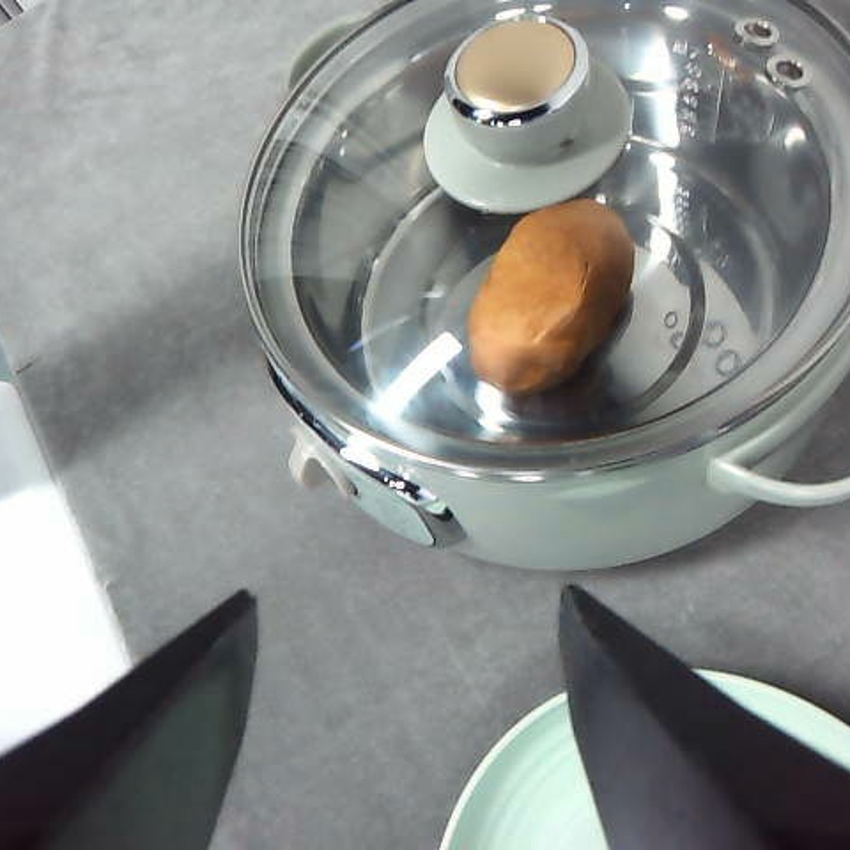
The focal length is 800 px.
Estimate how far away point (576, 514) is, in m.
0.28
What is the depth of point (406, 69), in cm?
36.4
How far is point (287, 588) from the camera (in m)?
0.41
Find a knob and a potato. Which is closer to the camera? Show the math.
Knob: pixel (517, 75), depth ≈ 25.2 cm
Potato: pixel (551, 296), depth ≈ 32.3 cm
Comparison: 25.2 < 32.3
Closer to the camera: knob
